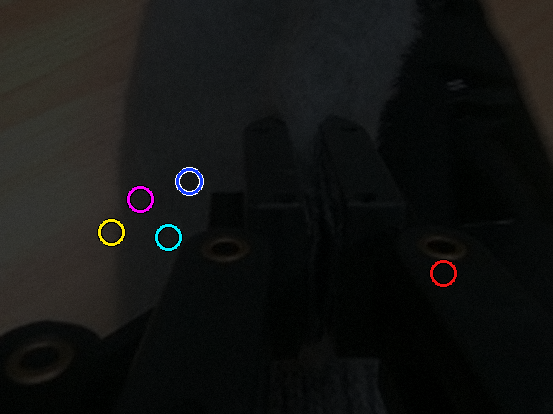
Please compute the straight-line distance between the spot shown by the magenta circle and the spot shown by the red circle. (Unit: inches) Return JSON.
{"result_in": 4.6}

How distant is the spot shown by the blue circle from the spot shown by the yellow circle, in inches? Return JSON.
{"result_in": 1.4}

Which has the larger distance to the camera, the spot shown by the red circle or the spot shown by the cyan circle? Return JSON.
{"result": "spot shown by the cyan circle"}

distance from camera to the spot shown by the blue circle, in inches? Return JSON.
{"result_in": 6.3}

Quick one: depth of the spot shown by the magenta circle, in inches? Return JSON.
{"result_in": 6.6}

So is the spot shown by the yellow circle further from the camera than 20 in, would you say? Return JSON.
{"result": false}

